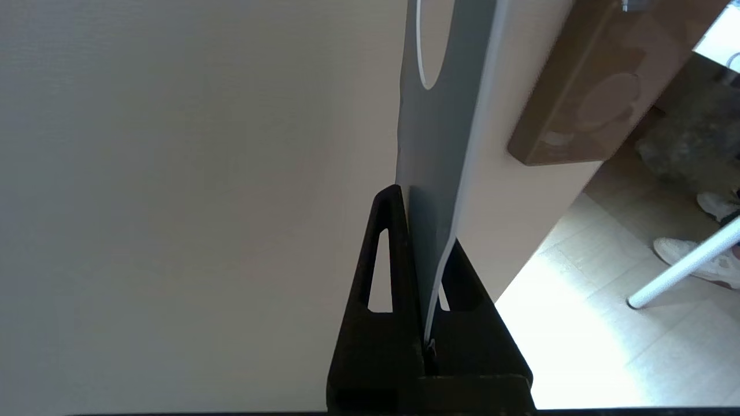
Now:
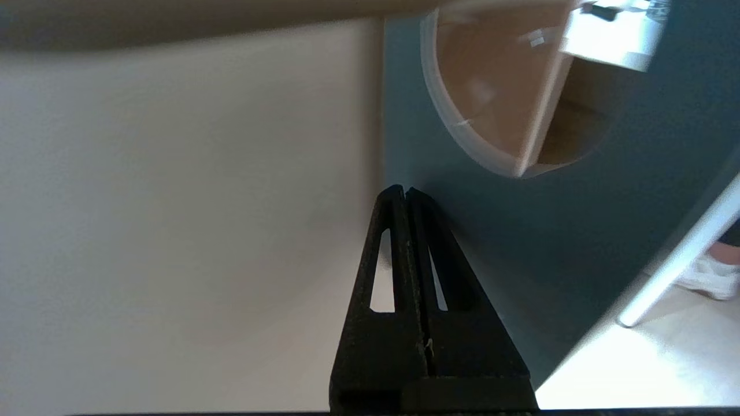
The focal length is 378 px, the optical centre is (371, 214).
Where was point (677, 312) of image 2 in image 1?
[684, 303]
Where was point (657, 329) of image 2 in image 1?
[661, 315]
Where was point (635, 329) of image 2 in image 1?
[640, 312]
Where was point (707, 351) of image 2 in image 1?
[703, 342]
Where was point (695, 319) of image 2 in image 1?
[700, 312]
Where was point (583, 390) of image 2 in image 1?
[581, 355]
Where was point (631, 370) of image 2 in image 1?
[629, 346]
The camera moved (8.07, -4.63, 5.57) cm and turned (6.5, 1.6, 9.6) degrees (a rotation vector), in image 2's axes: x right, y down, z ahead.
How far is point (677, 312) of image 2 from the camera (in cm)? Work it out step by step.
In image 1: (684, 303)
Lens distortion: small
Without the rotation = (684, 303) rotated by (-6.5, -1.6, -9.6) degrees = (688, 293)
Disparity in y = 293 - 312 = -19 px
Pixels from centre = 293 - 214 = 79 px
Depth = (focal length * move down - pixels from centre * move ahead) / disparity = (378 * (-4.63) - 79 * 5.57) / (-19) = (-1750.14 - 440.03) / (-19) = -2190.17 / (-19) = 115.3 cm
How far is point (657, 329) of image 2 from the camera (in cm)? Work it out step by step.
In image 1: (661, 315)
Lens distortion: small
Without the rotation = (661, 315) rotated by (-6.5, -1.6, -9.6) degrees = (669, 309)
Disparity in y = 309 - 329 = -20 px
Pixels from centre = 309 - 214 = 95 px
Depth = (focal length * move down - pixels from centre * move ahead) / disparity = (378 * (-4.63) - 95 * 5.57) / (-20) = (-1750.14 - 529.15) / (-20) = -2279.29 / (-20) = 114.0 cm
